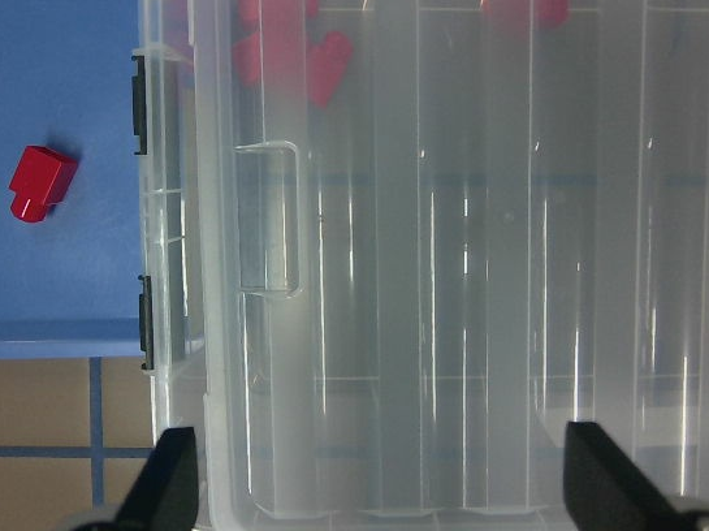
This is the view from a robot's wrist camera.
- What's the end-to-end length of the block at (42, 182), in cm? Format: JSON
- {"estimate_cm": 6.0}
- need distance the tray at (16, 284) to the block at (42, 182)
In cm, please. Format: JSON
- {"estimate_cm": 9.5}
